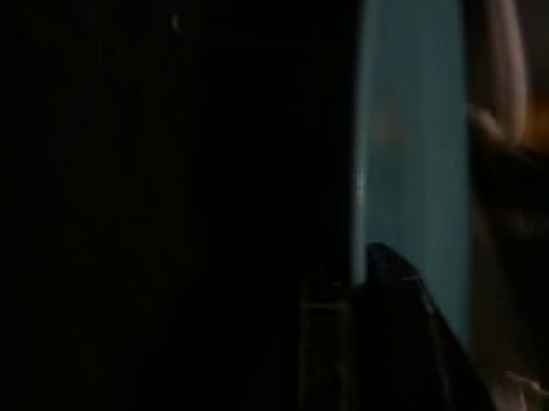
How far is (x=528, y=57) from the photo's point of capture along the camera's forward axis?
17.44 inches

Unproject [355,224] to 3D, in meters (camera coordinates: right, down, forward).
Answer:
(0.011, 0.003, 0.082)

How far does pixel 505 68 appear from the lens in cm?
44.6

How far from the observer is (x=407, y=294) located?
7.7 cm

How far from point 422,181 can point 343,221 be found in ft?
0.358

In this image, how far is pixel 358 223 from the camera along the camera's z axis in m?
0.083

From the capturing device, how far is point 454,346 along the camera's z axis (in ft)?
0.255

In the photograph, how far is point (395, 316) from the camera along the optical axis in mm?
73

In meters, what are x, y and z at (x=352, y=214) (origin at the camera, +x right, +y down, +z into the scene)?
(0.011, 0.001, 0.082)

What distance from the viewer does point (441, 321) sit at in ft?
0.257

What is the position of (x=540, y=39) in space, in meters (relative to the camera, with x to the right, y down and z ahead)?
(0.198, -0.124, 0.437)

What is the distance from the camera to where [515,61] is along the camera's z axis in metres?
0.435

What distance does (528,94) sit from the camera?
0.465 meters
